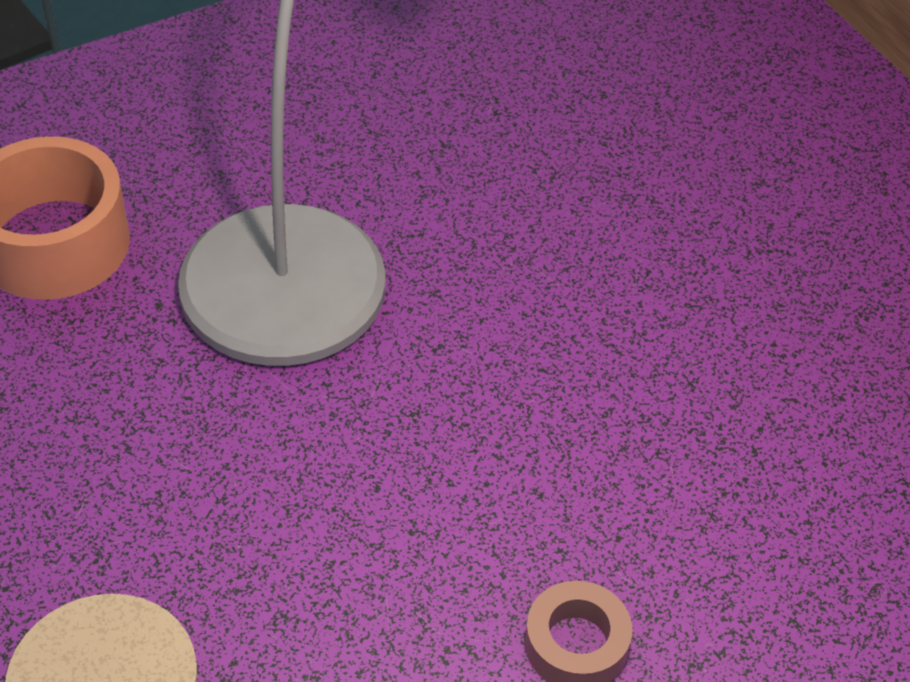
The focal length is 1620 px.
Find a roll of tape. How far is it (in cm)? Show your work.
Pixel: (586, 607)
Edges: (526, 631), (631, 631)
Size in the image = 631 - 526 = 105 px
Real size ≈ 5.4 cm
Depth = focal length * real size / size in the image = 1620 * 5.4 / 105 = 83.3 cm
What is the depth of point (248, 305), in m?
0.97
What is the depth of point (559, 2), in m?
1.19
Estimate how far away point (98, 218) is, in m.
0.97
